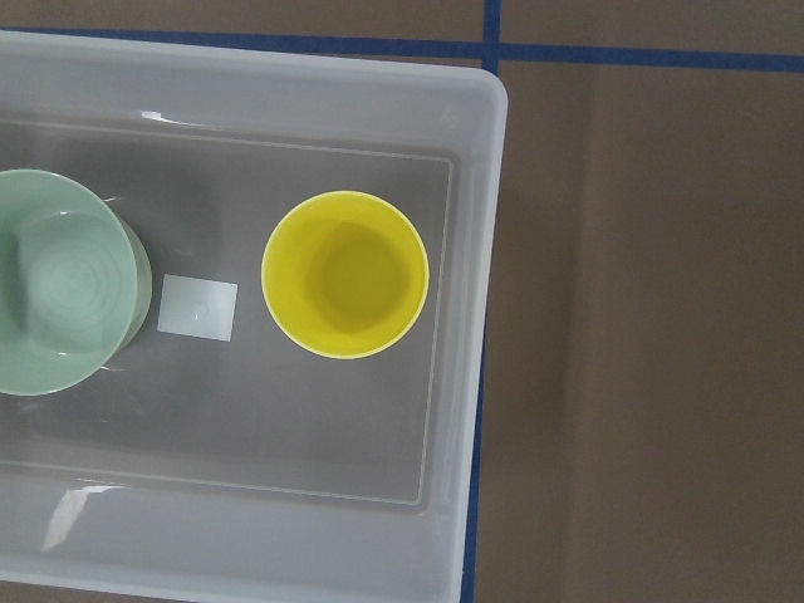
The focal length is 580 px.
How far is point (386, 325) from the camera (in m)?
0.32
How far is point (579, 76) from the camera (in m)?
0.34
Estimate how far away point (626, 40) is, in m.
0.34
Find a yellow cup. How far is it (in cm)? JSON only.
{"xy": [344, 260], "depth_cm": 34.5}
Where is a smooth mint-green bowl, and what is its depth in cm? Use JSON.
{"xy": [73, 264], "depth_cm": 35.1}
